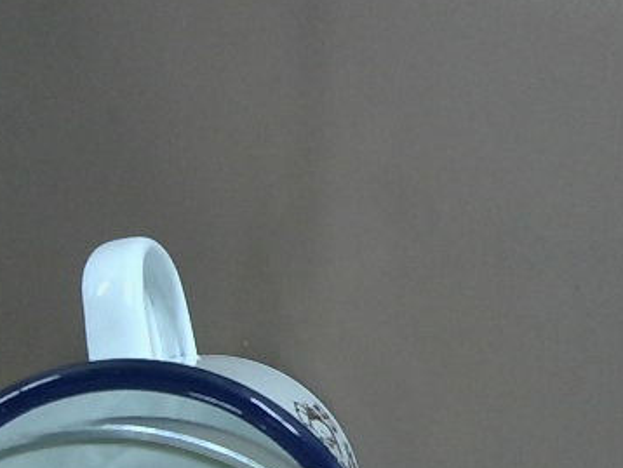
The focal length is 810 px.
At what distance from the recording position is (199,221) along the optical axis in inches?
10.51

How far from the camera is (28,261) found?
0.884 feet

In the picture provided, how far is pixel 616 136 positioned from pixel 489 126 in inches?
1.64

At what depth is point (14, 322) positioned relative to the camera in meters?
0.268

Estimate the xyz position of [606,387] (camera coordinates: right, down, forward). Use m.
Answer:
(0.096, 0.050, 0.256)

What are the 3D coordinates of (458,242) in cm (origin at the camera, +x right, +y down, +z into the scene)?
(4.8, 0.3, 26.1)

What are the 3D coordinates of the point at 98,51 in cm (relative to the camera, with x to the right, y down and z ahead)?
(-6.9, -5.9, 27.2)

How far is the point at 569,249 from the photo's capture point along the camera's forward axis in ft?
0.849

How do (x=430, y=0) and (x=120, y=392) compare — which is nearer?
(x=120, y=392)

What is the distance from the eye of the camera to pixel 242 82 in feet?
0.881

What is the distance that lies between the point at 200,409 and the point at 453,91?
143 millimetres

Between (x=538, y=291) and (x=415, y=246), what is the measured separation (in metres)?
0.043

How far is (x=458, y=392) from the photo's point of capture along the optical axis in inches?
10.18

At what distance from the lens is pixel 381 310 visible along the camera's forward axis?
0.262 meters

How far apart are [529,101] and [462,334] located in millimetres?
79

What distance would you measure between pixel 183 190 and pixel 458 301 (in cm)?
9.7

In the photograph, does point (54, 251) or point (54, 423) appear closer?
point (54, 423)

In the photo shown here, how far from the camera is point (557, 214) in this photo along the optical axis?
0.260 m

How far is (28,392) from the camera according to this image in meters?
0.172

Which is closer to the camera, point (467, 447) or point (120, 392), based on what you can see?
point (120, 392)

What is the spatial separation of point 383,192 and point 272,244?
0.040m
